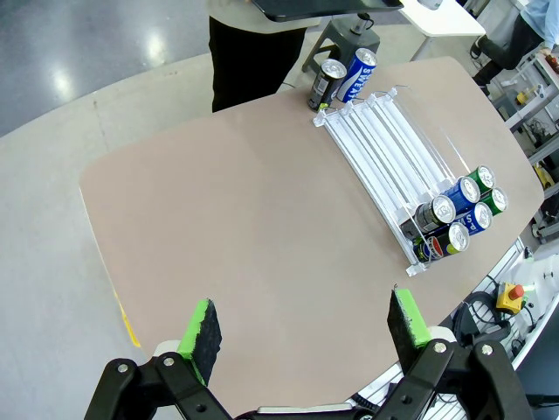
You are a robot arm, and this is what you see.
pixel (26, 104) z-depth - 1390 mm
pixel (57, 381) z-depth - 1015 mm
estimated depth of pixel (36, 218) - 1223 mm
